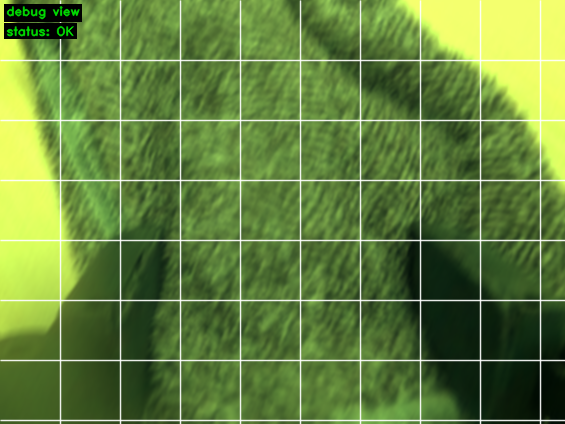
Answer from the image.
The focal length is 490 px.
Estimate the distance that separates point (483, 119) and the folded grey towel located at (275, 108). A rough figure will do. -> ~43 mm
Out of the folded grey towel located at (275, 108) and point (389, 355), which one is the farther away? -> the folded grey towel located at (275, 108)
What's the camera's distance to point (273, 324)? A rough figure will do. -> ~80 mm
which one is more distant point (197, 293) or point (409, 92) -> point (409, 92)
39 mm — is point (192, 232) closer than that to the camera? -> nope
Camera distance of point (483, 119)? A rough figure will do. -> ~104 mm
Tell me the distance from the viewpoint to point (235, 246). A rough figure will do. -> ~87 mm
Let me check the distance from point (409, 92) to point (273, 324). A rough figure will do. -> ~61 mm
